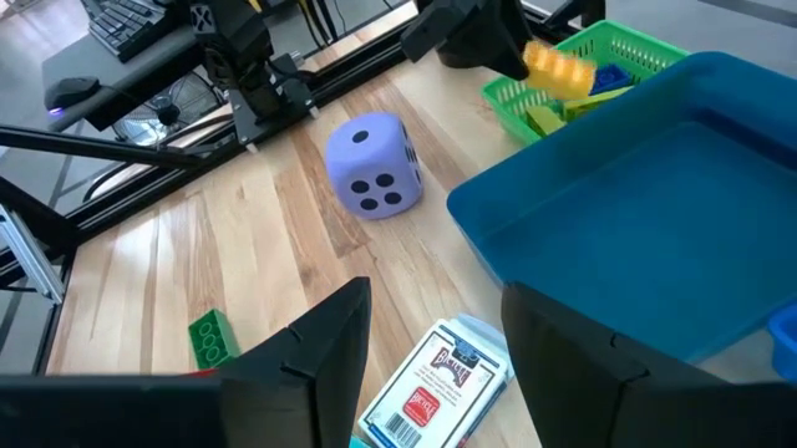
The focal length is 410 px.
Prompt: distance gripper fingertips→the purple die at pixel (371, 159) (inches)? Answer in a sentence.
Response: From the fingertips, the distance to the purple die at pixel (371, 159) comes to 10.8in.

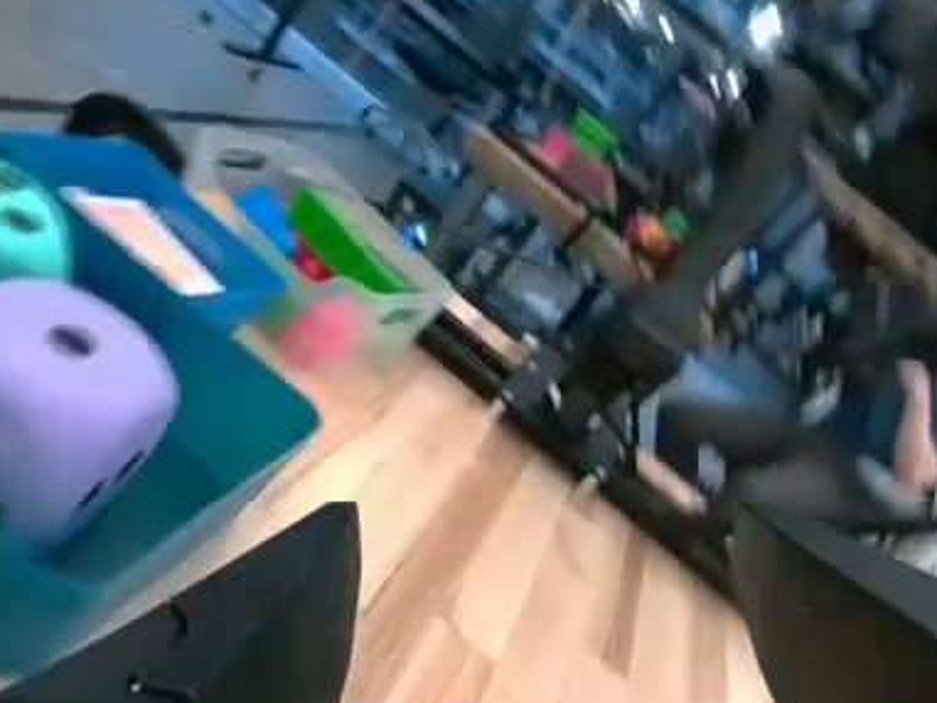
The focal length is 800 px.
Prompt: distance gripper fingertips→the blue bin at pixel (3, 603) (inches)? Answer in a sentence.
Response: From the fingertips, the distance to the blue bin at pixel (3, 603) comes to 9.1in.

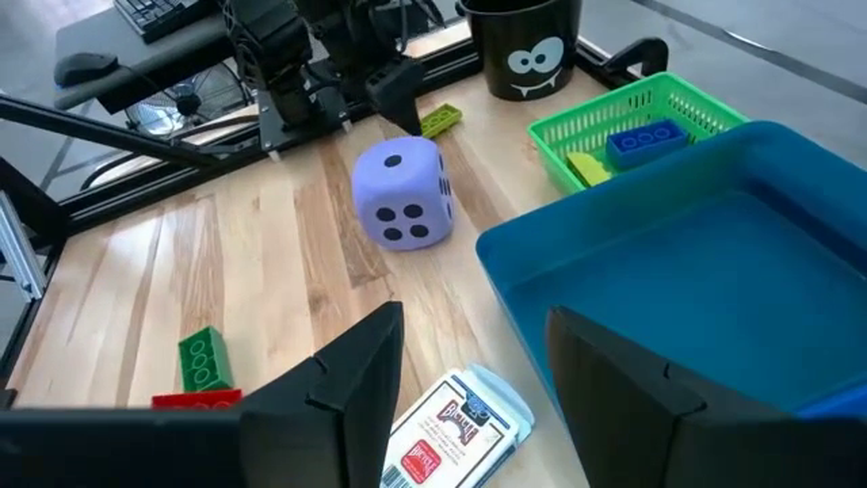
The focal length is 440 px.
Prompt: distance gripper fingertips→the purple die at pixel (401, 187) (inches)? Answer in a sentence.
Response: From the fingertips, the distance to the purple die at pixel (401, 187) comes to 10.8in.

